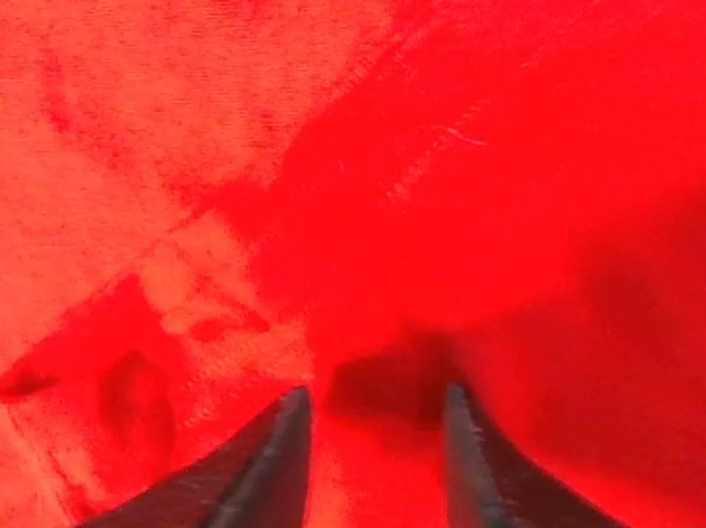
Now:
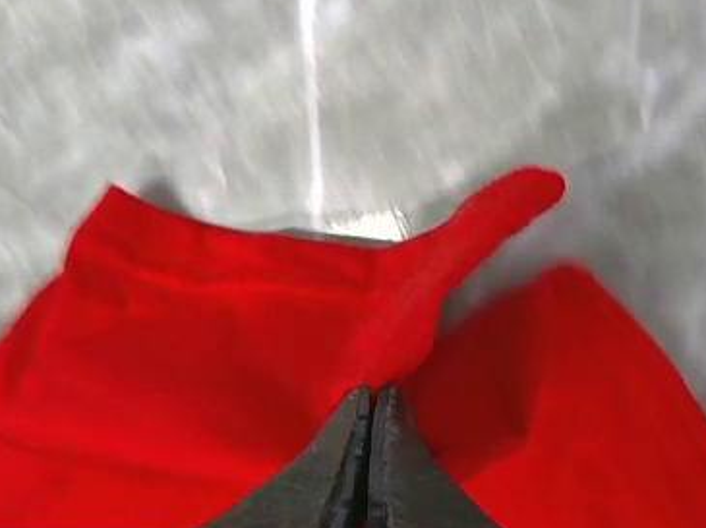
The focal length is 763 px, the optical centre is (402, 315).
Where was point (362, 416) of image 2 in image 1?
on the gripper
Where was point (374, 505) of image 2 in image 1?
on the gripper
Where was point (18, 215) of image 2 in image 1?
out of view
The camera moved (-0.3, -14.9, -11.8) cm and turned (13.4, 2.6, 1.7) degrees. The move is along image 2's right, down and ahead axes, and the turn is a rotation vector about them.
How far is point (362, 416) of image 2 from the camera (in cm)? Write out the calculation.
Match in image 1: it moves with the camera, so can't triangulate
Estimated depth ≈ 12.6 cm
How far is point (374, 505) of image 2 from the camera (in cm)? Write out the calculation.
Match in image 1: it moves with the camera, so can't triangulate
Estimated depth ≈ 8.9 cm
